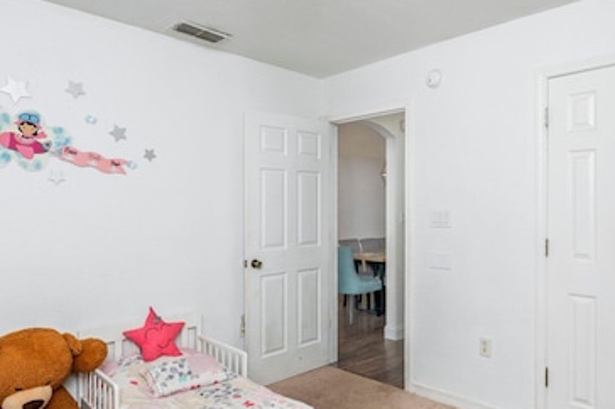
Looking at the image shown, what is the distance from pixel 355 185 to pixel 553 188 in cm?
451

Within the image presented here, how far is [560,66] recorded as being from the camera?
2.52 metres

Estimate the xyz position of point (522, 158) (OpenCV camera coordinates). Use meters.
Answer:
(1.29, -0.28, 2.68)

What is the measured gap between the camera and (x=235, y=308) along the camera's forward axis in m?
3.47

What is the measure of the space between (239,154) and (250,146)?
12cm

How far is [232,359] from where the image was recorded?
2.93 metres

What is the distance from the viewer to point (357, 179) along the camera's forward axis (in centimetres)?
705

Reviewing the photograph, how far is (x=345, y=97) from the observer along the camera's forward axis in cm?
384

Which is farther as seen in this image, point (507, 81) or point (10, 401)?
point (507, 81)

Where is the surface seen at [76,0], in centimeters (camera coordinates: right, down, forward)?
(-124, -111, 270)

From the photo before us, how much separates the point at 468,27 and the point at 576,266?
1583mm

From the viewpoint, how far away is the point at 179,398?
243cm

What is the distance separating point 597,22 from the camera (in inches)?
94.3

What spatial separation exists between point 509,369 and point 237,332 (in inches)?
74.4

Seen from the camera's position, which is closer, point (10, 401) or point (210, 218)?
point (10, 401)

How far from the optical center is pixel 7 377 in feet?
7.40

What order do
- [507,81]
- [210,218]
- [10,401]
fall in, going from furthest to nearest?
1. [210,218]
2. [507,81]
3. [10,401]

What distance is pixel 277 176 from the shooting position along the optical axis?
3636 mm

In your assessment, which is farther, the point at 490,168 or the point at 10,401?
the point at 490,168

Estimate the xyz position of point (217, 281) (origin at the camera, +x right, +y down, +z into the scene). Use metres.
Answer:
(-0.63, 0.55, 3.38)

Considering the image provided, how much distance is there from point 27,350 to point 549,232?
2789 mm

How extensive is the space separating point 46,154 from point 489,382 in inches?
115

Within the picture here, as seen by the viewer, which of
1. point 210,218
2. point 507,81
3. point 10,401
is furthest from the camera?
point 210,218
